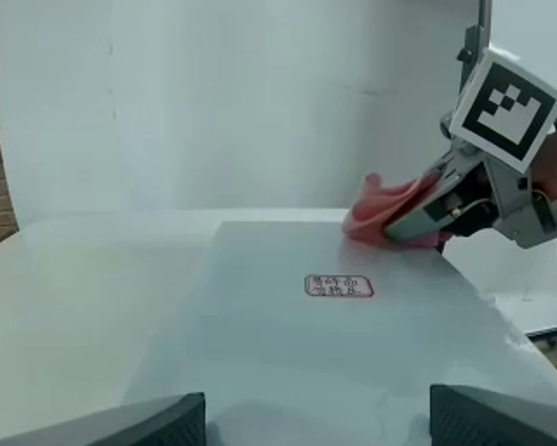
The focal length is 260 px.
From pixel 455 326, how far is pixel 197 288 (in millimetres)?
145

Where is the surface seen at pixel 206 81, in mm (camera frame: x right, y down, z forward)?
(-192, -371, 663)

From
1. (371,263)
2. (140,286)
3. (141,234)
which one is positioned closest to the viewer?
(371,263)

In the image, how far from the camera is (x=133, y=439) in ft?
0.15

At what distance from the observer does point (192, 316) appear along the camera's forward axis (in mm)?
129

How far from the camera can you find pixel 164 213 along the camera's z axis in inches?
22.80

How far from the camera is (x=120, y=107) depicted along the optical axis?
53.2cm

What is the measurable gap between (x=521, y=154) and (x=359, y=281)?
15.1cm

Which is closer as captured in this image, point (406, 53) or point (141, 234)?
point (141, 234)

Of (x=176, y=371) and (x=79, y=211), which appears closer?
(x=176, y=371)

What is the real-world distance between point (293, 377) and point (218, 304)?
0.190ft

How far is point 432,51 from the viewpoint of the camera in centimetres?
61.7

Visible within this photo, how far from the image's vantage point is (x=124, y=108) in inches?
21.09

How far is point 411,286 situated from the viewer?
0.14 meters

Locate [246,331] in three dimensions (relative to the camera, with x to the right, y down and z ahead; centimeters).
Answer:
(-1.7, 5.2, 11.9)

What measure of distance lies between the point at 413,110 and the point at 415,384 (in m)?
0.77

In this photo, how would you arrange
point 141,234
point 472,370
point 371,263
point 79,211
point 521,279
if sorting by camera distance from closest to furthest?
1. point 472,370
2. point 371,263
3. point 141,234
4. point 79,211
5. point 521,279

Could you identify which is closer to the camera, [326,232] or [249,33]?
[326,232]

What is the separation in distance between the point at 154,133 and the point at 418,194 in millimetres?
546

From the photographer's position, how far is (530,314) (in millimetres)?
826

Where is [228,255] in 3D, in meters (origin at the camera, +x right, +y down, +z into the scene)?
(-0.034, 0.021, 0.179)

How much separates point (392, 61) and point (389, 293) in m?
0.74

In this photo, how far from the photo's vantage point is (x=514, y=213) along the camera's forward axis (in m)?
0.17
